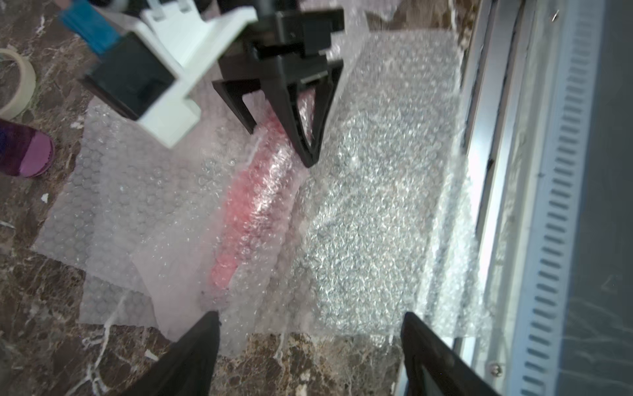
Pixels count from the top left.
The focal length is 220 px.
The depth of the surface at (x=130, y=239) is 236 millimeters.
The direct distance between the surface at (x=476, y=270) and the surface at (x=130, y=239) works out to 355 millimeters.
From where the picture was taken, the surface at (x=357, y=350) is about 209 millimeters away.
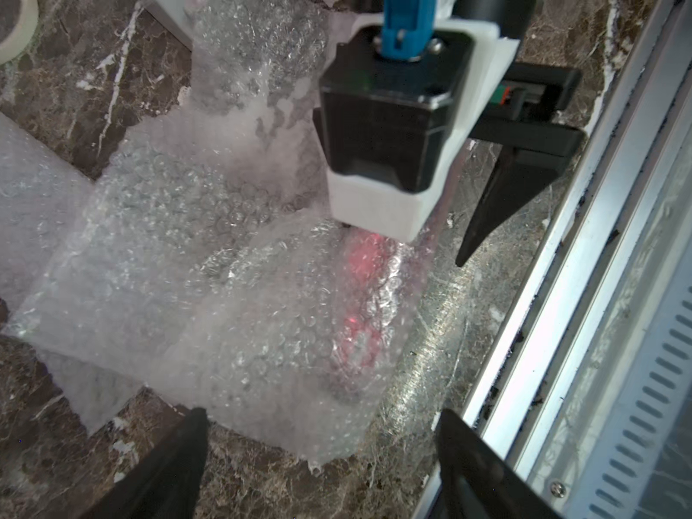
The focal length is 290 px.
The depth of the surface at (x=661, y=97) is 253 millimeters.
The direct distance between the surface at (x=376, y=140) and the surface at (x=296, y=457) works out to 236 millimeters.
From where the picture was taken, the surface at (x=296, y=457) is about 225 millimeters away.
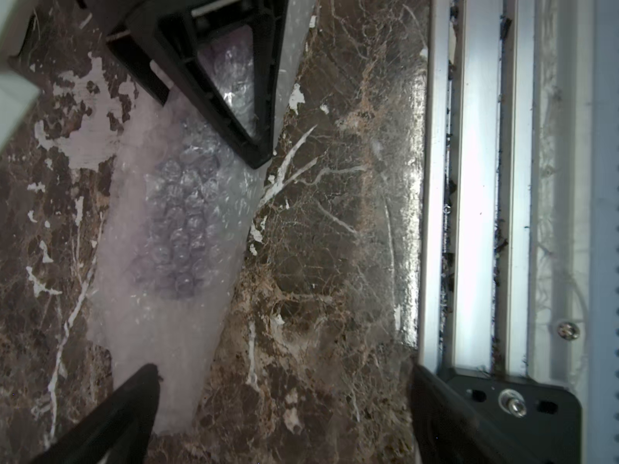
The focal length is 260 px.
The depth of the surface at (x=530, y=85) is 177 millimeters.
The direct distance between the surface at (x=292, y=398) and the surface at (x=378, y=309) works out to 83 millimeters.
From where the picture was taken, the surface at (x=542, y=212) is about 172 millimeters away.
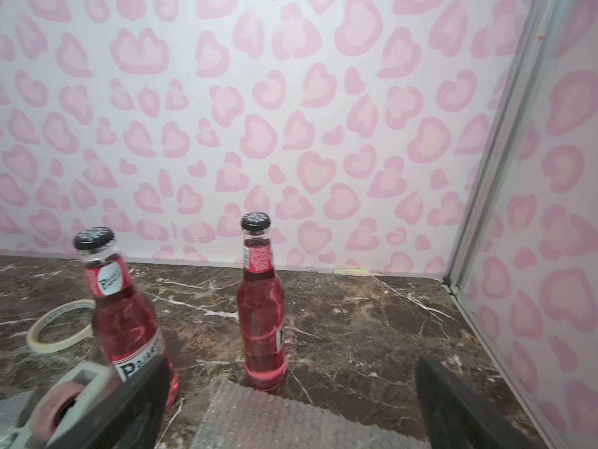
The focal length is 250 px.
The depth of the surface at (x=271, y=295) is 258 millimeters.
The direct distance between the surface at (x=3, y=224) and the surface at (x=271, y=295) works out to 726 millimeters.
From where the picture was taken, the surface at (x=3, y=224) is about 559 millimeters away.
